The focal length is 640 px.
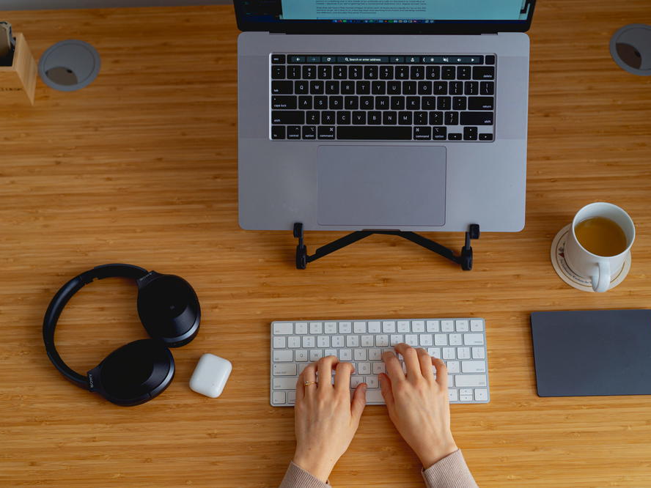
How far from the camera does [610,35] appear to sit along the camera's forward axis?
1149 mm

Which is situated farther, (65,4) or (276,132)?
(65,4)

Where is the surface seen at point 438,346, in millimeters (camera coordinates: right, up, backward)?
(179, -163, -1004)

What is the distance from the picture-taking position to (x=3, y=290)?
1061mm

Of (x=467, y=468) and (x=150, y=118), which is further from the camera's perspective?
(x=150, y=118)

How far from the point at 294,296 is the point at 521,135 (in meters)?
0.44

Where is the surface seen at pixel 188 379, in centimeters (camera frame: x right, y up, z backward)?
(-22, -21, -100)

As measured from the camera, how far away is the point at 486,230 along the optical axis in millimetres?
1009

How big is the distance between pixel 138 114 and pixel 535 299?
758 millimetres

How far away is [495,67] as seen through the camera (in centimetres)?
98

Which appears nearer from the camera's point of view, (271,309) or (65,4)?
(271,309)

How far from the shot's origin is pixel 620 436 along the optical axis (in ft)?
3.16

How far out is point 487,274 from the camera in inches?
41.3

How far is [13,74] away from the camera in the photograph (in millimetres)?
1093

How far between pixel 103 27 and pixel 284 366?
2.33 feet

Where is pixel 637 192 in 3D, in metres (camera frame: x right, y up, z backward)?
(0.53, 0.09, -1.08)

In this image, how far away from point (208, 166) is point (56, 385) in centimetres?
43

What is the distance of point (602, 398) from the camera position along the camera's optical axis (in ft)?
3.21

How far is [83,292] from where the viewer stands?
1.06 meters

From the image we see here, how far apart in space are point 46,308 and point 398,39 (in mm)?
716

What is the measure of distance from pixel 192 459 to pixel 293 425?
0.16 meters
